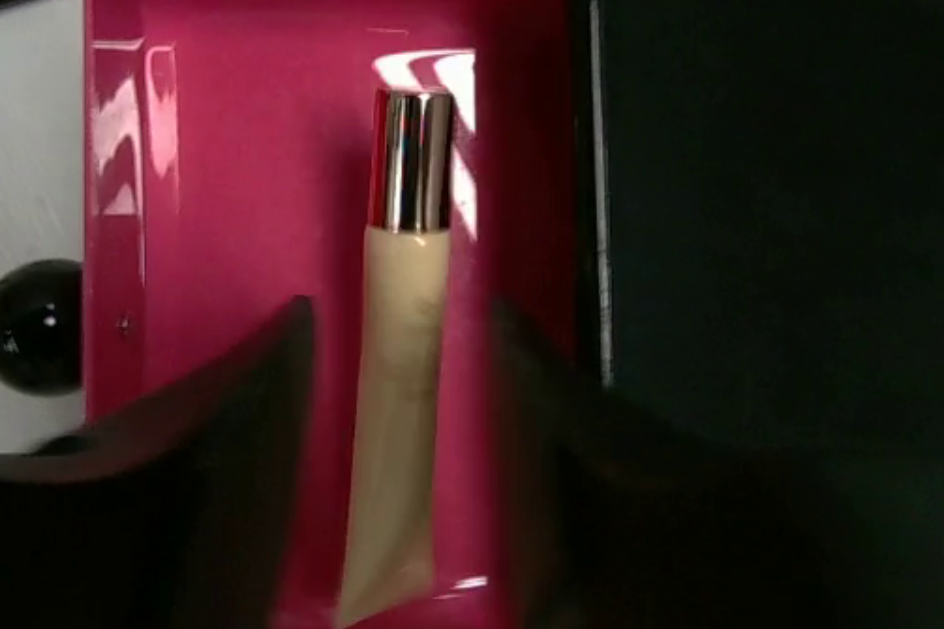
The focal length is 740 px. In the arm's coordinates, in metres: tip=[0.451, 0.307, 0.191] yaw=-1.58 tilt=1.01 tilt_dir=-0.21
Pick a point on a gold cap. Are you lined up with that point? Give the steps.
Gold cap: pixel (413, 121)
Going straight down, the gripper lands at: (401, 312)
Offset right in the picture ≈ 0.000 m
Offset up in the picture ≈ 0.038 m
Picture right, in the arm's axes = (cos(yaw), sin(yaw)) = (cos(-1.58), sin(-1.58)) = (-0.009, -1.000)
Picture up, in the arm's axes = (-sin(yaw), cos(yaw)) = (1.000, -0.009)
Move = offset right × picture right + offset up × picture up = 0.000 × (-0.009, -1.000) + 0.038 × (1.000, -0.009) = (0.038, 0.000) m
Target = tip + move = (0.451, 0.307) + (0.038, 0.000) = (0.489, 0.307) m
Length of the move = √(0.038² + 0.000²) = 0.038 m
Lined up (within 0.02 m)? 0.038 ≥ 0.02, so no
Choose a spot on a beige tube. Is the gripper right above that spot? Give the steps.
Beige tube: pixel (387, 552)
Going straight down, the gripper lands at: (401, 312)
Offset right in the picture ≈ 0.002 m
Offset up in the picture ≈ -0.053 m
Picture right, in the arm's axes = (cos(yaw), sin(yaw)) = (cos(-1.58), sin(-1.58)) = (-0.009, -1.000)
Picture up, in the arm's axes = (-sin(yaw), cos(yaw)) = (1.000, -0.009)
Move = offset right × picture right + offset up × picture up = 0.002 × (-0.009, -1.000) + (-0.053) × (1.000, -0.009) = (-0.053, -0.002) m
Target = tip + move = (0.451, 0.307) + (-0.053, -0.002) = (0.398, 0.305) m
Length of the move = √((-0.053)² + (-0.002)²) = 0.053 m
Lined up (within 0.02 m)? 0.053 ≥ 0.02, so no
